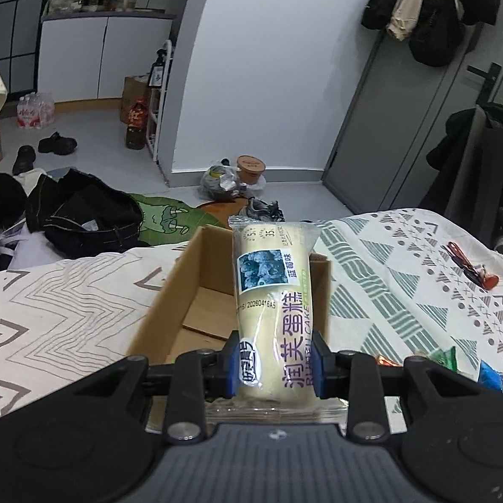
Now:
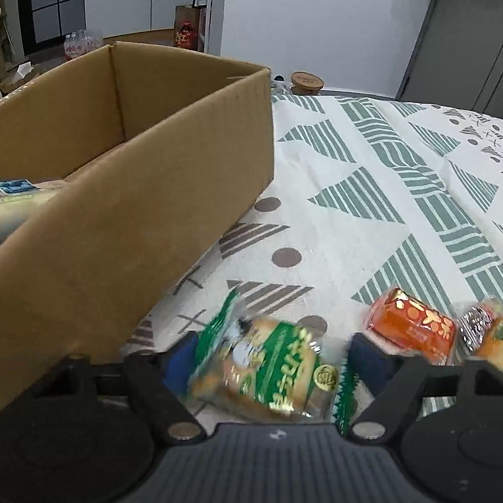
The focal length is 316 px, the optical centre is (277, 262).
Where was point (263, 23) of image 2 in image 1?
[215, 111]
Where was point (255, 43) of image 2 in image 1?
[206, 130]
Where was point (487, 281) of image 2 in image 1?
[416, 341]
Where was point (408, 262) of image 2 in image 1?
[375, 340]
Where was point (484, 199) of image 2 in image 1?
[410, 289]
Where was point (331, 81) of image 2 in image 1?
[270, 160]
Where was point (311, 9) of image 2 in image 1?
[257, 97]
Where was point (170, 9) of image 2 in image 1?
[119, 79]
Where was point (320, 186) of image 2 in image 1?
hidden
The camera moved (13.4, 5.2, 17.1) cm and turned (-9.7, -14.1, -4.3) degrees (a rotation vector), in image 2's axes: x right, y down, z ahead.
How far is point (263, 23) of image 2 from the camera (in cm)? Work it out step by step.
Same point in image 1: (215, 111)
Lens distortion: too large to triangulate
Depth ≈ 94.1 cm
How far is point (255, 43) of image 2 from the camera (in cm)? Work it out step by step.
Same point in image 1: (206, 130)
Lens distortion: too large to triangulate
Depth ≈ 100.7 cm
